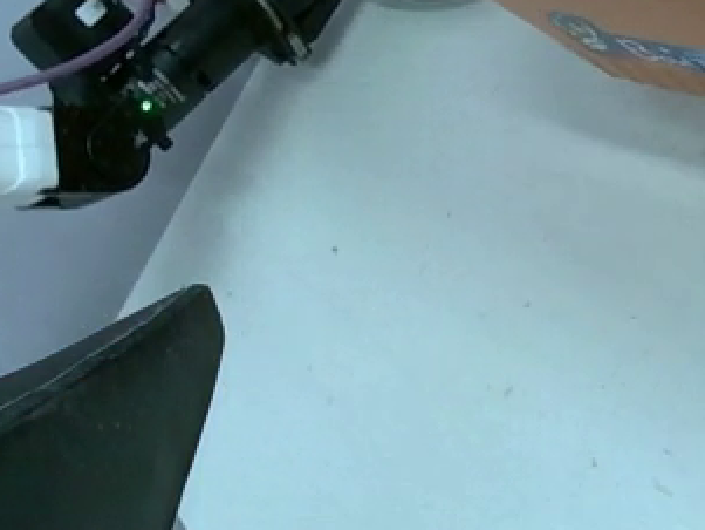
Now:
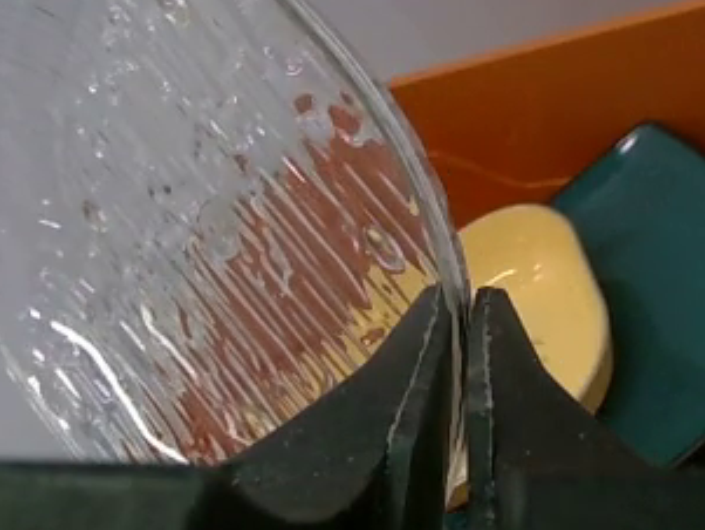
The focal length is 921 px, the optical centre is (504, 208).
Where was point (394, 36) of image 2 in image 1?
out of view
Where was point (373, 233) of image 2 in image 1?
moved
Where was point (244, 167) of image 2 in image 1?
out of view
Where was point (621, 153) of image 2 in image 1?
out of view
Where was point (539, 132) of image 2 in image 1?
out of view
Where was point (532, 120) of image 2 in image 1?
out of view
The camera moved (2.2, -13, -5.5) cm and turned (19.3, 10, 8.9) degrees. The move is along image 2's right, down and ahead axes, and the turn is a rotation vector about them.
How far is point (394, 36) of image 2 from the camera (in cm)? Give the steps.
Same point in image 1: out of view, so can't triangulate
Depth ≈ 63.3 cm
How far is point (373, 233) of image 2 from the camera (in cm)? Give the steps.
Same point in image 1: it moved, so can't triangulate
Depth ≈ 17.1 cm
